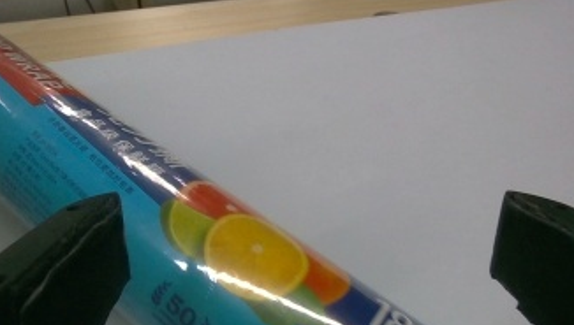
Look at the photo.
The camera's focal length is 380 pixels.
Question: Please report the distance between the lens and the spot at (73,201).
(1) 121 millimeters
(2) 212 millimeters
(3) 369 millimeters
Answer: (1)

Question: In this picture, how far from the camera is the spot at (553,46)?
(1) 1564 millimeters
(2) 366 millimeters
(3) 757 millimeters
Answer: (2)

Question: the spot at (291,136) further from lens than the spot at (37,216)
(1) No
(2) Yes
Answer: (2)

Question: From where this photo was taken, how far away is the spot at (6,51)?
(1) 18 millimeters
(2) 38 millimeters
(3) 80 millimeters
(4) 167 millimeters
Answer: (4)

